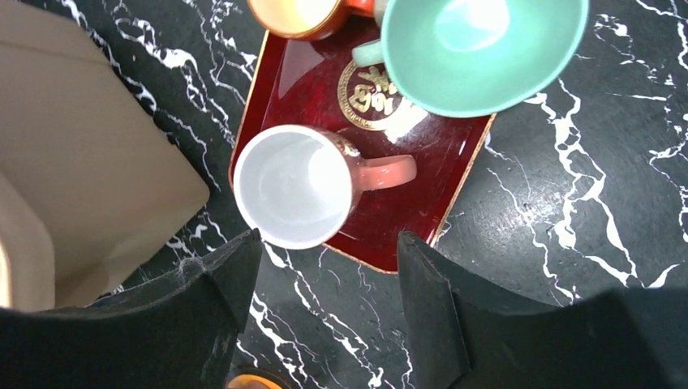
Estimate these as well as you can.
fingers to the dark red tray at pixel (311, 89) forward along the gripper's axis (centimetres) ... 15
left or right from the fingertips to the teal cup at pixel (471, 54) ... right
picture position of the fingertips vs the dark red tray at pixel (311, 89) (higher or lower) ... lower
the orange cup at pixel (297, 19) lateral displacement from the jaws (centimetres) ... left: 2
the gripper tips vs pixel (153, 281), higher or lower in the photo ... higher
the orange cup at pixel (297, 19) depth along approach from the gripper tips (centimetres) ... 13
